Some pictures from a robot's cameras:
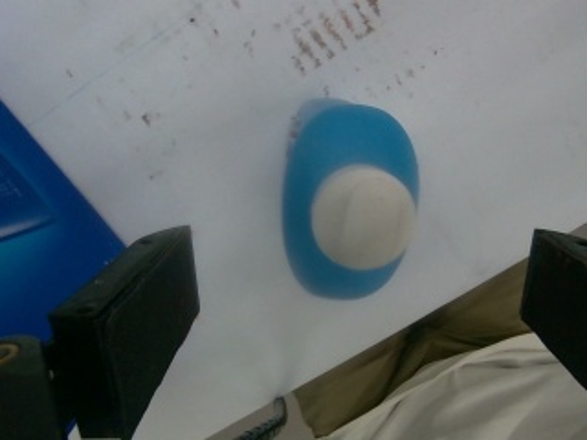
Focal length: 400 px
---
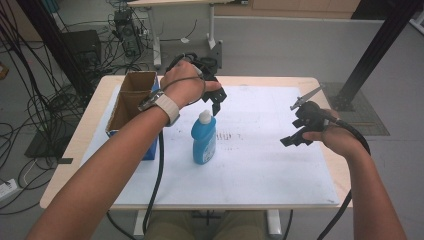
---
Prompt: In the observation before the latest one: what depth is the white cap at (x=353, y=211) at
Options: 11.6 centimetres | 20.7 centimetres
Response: 11.6 centimetres

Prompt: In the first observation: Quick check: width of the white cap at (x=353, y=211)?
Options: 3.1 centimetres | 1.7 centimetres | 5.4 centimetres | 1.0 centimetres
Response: 3.1 centimetres

